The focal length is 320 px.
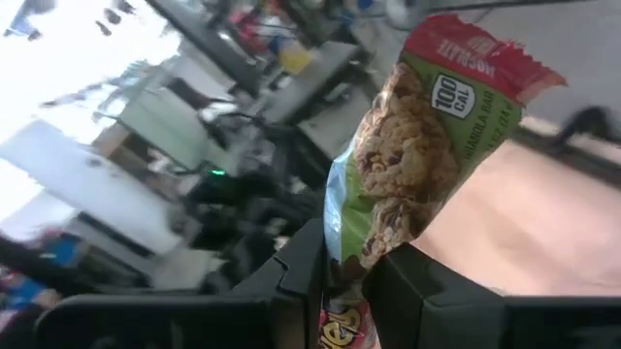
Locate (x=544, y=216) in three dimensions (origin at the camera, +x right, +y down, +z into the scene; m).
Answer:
(0.275, 0.047, 0.366)

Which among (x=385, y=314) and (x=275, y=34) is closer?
(x=385, y=314)

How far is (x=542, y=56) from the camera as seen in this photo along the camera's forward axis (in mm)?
1723

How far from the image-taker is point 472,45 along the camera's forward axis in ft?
0.266

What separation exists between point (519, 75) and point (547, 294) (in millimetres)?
333

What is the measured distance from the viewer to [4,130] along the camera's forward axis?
8.834 feet

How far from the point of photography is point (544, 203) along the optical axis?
0.376 metres

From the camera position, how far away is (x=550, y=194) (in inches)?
14.82

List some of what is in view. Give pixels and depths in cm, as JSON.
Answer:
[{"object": "red-and-green granola bar", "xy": [427, 146], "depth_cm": 7.9}]

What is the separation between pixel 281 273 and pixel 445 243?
0.426 metres

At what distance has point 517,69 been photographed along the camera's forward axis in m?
0.081

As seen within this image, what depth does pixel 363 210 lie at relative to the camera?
0.084 meters

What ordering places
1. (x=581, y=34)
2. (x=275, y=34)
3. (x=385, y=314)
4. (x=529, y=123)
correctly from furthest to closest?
(x=581, y=34) → (x=275, y=34) → (x=529, y=123) → (x=385, y=314)

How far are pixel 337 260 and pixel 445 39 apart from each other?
6.5 centimetres

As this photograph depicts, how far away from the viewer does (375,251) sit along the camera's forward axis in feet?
0.273

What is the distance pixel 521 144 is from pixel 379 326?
0.473 metres

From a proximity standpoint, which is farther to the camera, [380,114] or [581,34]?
[581,34]

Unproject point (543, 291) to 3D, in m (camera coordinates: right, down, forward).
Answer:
(0.239, 0.118, 0.319)
